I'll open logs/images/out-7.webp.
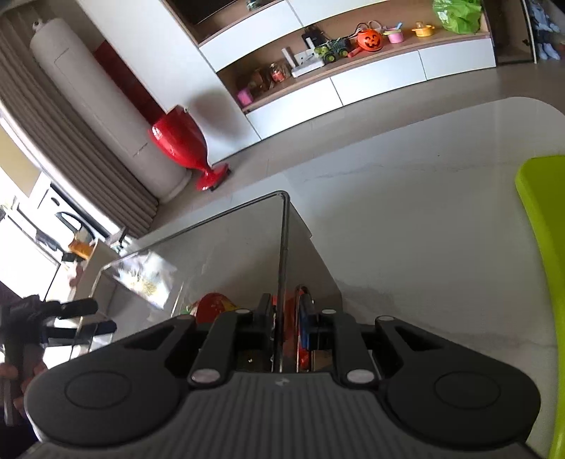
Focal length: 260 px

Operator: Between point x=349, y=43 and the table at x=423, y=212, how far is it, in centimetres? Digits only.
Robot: 158
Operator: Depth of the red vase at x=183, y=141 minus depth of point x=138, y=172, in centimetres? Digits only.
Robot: -33
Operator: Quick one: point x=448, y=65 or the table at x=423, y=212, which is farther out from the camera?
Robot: point x=448, y=65
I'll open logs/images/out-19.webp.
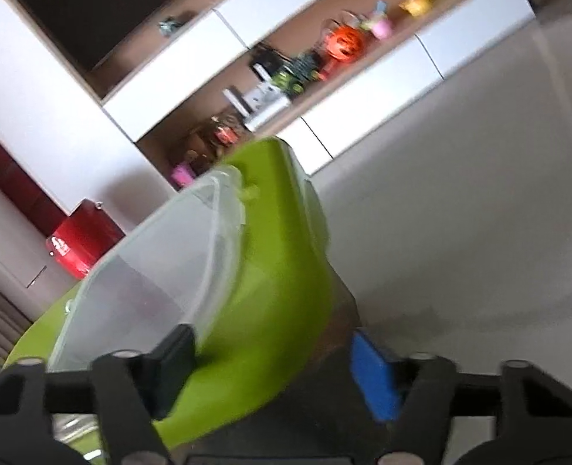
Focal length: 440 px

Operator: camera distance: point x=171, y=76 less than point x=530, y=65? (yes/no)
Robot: No
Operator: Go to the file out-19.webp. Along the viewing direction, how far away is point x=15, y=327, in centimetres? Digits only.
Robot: 161
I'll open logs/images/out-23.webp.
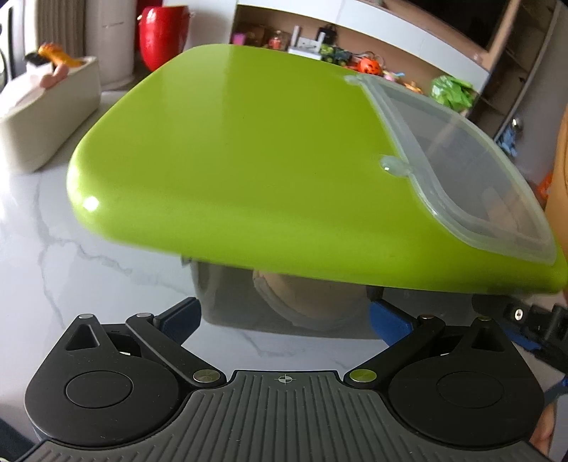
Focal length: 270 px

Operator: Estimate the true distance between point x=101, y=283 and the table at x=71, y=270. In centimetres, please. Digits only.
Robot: 4
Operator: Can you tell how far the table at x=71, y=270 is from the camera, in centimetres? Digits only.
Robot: 19
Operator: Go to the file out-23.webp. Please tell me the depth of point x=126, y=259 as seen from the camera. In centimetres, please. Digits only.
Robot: 22
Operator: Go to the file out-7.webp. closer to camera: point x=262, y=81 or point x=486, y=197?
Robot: point x=486, y=197
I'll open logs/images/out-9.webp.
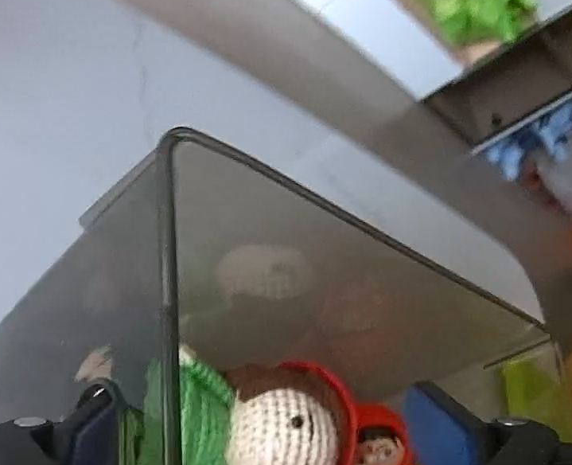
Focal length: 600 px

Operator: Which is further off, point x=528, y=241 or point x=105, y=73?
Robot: point x=528, y=241
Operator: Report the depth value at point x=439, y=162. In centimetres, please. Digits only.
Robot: 199
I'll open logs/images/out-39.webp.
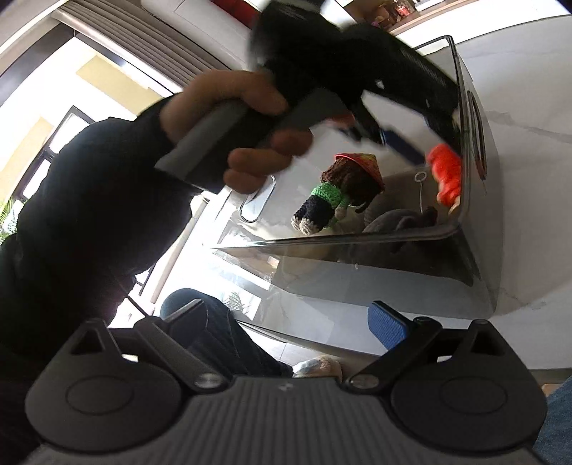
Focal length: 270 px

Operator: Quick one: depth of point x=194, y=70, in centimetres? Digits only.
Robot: 146
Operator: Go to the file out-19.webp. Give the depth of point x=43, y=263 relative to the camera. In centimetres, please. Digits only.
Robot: 170
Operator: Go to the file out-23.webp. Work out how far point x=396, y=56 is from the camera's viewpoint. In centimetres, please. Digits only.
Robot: 144
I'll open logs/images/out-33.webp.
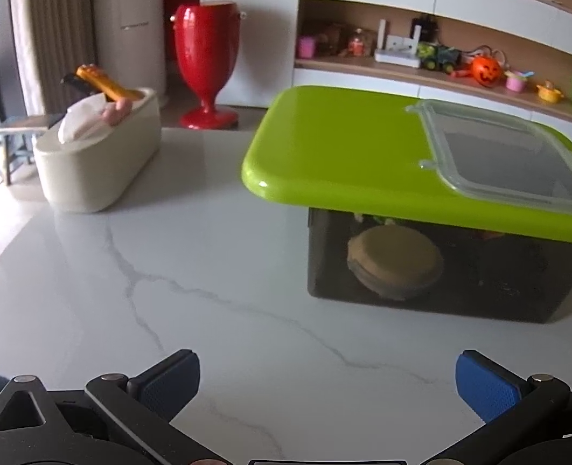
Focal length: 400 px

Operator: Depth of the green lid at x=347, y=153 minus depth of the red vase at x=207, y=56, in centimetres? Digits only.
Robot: -107
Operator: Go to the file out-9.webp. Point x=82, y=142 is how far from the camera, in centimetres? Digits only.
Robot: 32
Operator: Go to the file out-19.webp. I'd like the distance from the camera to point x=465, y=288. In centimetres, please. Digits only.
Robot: 29
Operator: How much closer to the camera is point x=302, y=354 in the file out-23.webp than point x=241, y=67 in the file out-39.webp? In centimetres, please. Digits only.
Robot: 142
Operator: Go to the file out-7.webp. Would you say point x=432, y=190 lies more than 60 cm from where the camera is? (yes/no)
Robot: No
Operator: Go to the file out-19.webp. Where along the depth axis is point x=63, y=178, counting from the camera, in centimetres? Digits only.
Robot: 161
